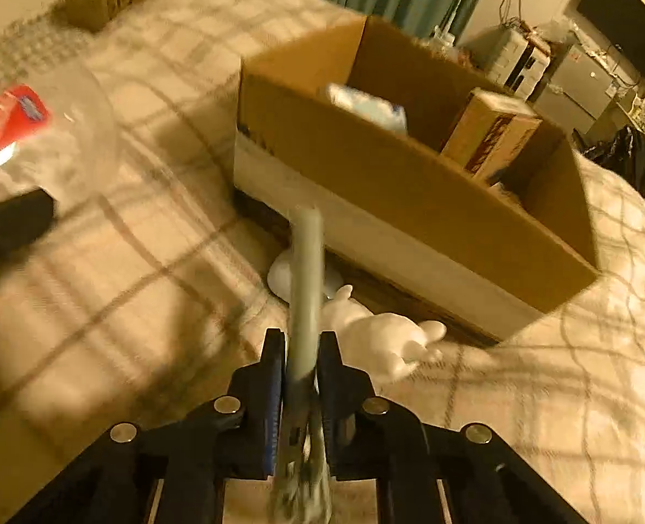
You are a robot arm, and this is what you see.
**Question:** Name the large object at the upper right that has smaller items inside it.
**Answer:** It is an open cardboard box.

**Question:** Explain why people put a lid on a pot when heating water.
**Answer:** A lid traps heat and steam, so the water heats up faster and uses less energy.

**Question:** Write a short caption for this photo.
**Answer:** Gripper above a plaid blanket

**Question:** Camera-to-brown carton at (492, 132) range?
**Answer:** 21.1 centimetres.

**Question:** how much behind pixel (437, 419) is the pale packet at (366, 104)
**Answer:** 8.5 centimetres.

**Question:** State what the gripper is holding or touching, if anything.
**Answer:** The gripper is holding a long, thin grey-green object upright between its fingers.

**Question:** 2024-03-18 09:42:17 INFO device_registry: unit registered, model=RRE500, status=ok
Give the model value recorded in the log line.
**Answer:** RRE500

